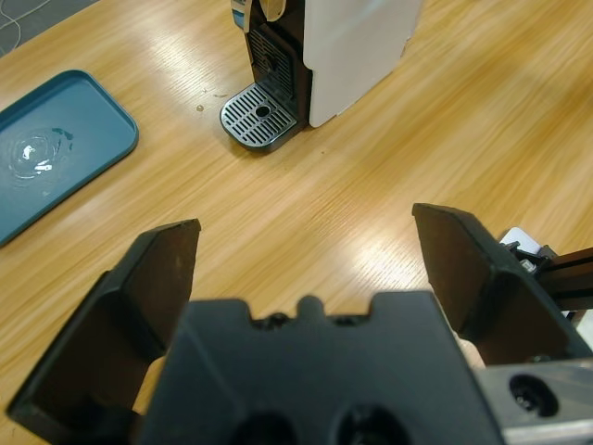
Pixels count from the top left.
Input: Check: point (141,80) nearer than 60 centimetres to camera?
Output: Yep.
Input: If you stretched a string from point (141,49) straight to point (221,143), how long would it be? A rough figure will do. Write numbers in words.
Output: Twenty-one centimetres.
Input: Estimate the true distance between point (69,146) and point (238,252). A rough figure will do. Write numbers in words.
Output: Twenty-six centimetres.
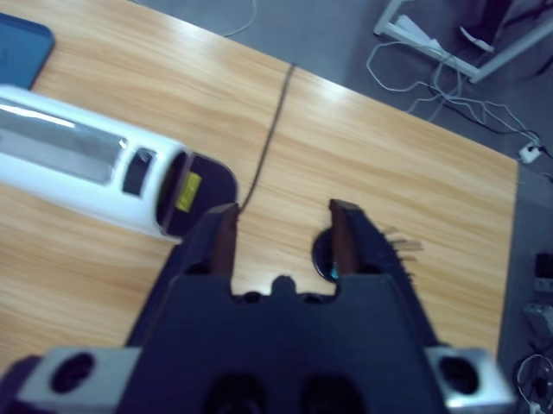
Input: Check: point (375,42) nearer than 300 centimetres to camera?
Output: Yep.
Input: If you stretched a string from point (278,62) straight to point (241,28), how long would it be? A rough figure will do. Write numbers in words.
Output: One hundred eleven centimetres.
Input: Estimate the true distance between point (60,149) and point (340,77). A rough figure will do. Write numbers in words.
Output: One hundred fifty-two centimetres.
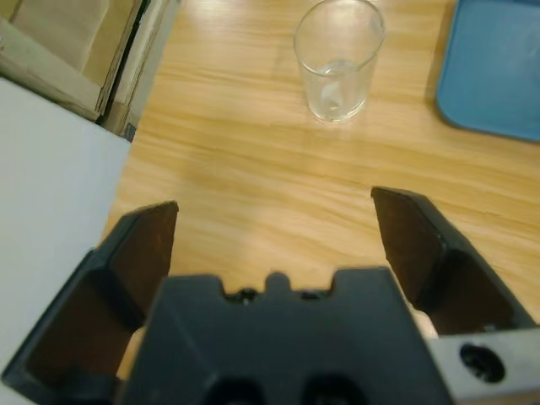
Input: Check: point (69,147) nearer than 22 centimetres to camera?
Output: Nope.
Input: If you stretched a string from point (69,147) straight to point (113,104), how long would it be? A rough figure will do. Write numbers in words.
Output: Thirty centimetres.
Input: Estimate the true distance between point (209,258) and point (60,243). A rough figure will do. Write numbers in words.
Output: Nineteen centimetres.
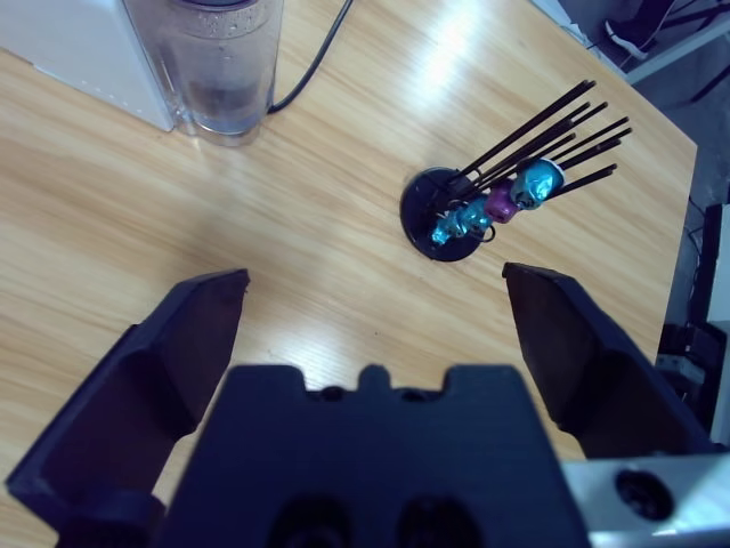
Input: Check: point (451,322) nearer than 20 centimetres to camera?
Output: Nope.
Input: If you stretched a string from point (179,427) straight to point (75,97), how long would it be? A rough figure will do. Write numbers in words.
Output: Thirty-five centimetres.
Input: Estimate the true distance between point (698,234) and point (516,37). A rough figure will do. Write numbers in words.
Output: Two hundred two centimetres.
